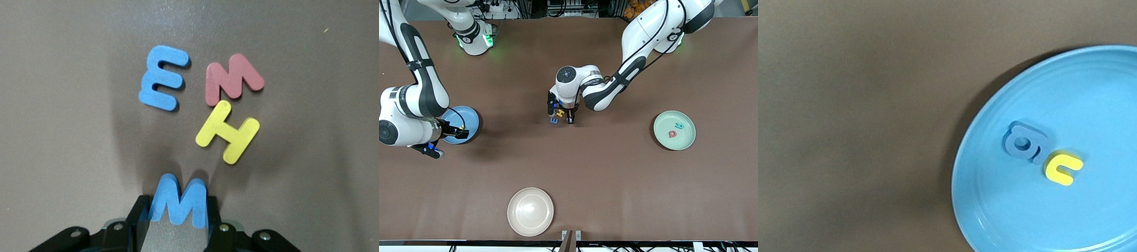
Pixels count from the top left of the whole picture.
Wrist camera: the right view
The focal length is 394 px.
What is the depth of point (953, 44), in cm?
24.7
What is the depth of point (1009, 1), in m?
0.239
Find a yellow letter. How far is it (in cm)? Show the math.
Location: (1064, 168)
Edges: (1054, 182), (1069, 154)
Size in the image = √((1069 - 1054)² + (182 - 154)²) = 32 px
Actual size ≈ 2.3 cm
Depth = focal length × actual size / size in the image = 394 × 2.3 / 32 = 28.3 cm
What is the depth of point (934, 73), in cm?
25.4
